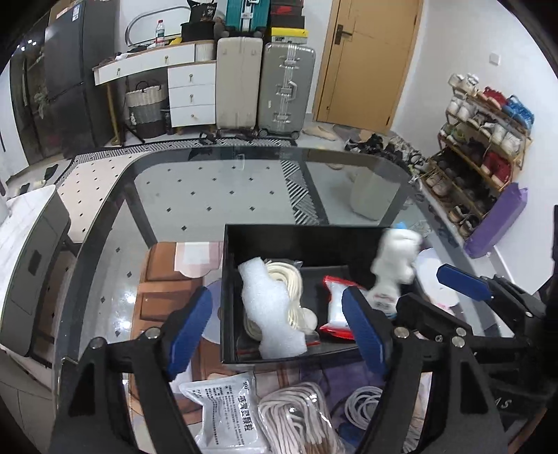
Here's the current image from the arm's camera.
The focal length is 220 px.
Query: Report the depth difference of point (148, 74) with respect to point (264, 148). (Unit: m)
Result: That's about 0.757m.
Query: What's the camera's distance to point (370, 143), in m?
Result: About 1.497m from the camera.
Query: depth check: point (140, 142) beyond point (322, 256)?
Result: Yes.
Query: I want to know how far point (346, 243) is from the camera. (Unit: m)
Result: Point (346, 243) sits about 0.221m away.
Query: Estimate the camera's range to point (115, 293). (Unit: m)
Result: It's about 0.215m away.
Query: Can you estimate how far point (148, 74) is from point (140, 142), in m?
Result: I get 0.669m.
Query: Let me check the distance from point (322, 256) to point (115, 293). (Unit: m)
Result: 0.270m
